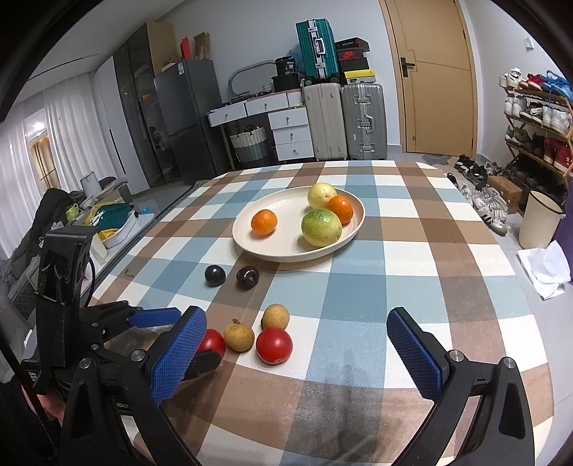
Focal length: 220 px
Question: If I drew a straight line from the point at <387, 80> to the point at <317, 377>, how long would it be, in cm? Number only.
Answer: 241.3

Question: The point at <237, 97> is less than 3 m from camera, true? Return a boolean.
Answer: True

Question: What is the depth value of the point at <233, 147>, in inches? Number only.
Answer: 77.0

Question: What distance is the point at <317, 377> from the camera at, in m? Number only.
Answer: 0.159

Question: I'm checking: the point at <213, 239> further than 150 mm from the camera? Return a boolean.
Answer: True

